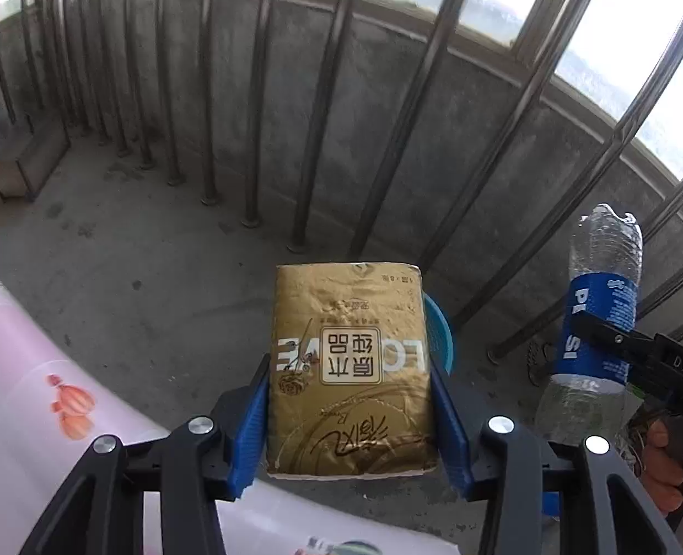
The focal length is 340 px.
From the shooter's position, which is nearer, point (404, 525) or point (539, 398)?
point (404, 525)

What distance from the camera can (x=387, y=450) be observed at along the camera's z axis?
0.287 ft

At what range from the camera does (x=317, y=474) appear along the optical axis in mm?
85

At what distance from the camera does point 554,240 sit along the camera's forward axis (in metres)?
0.648

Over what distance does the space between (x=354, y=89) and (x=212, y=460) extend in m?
0.705

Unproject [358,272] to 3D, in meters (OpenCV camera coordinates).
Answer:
(0.006, -0.002, 0.117)

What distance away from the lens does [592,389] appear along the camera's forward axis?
16.4cm

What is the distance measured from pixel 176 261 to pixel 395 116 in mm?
612

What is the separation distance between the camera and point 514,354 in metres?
0.830

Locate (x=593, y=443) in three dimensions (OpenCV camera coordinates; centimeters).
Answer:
(6.4, 4.3, 6.1)

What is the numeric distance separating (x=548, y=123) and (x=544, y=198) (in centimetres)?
16.7

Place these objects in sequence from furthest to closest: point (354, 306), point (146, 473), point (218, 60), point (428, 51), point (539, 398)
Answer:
point (539, 398) > point (218, 60) > point (428, 51) > point (354, 306) > point (146, 473)

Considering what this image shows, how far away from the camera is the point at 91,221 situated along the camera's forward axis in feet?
2.557

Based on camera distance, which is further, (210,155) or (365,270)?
(210,155)

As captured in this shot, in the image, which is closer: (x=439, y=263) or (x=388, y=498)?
(x=388, y=498)

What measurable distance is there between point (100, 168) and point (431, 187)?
1051 millimetres

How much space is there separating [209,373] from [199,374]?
23 mm

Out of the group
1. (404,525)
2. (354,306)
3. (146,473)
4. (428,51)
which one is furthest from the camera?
(404,525)

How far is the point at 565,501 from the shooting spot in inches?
2.32

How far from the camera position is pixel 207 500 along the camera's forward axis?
0.057m

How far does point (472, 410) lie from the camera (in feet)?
0.278

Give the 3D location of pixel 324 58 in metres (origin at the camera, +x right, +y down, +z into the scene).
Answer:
(-0.029, -0.354, 0.464)

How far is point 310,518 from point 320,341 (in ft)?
0.520
